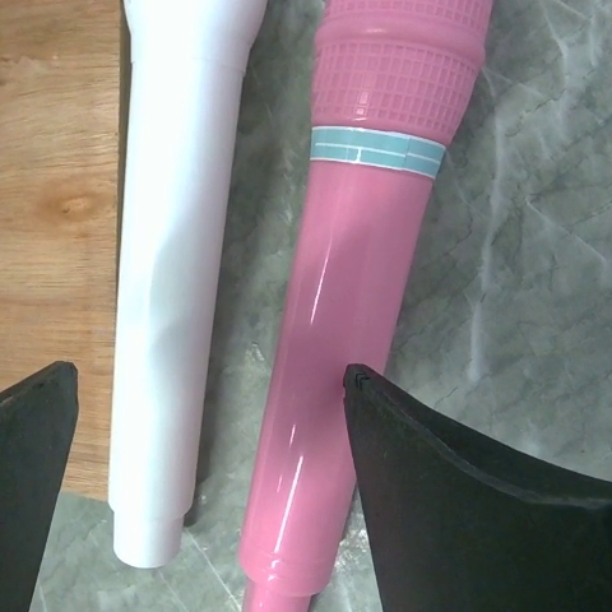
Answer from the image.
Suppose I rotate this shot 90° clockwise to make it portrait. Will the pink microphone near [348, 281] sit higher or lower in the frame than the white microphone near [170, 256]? Lower
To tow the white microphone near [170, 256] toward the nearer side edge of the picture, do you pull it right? No
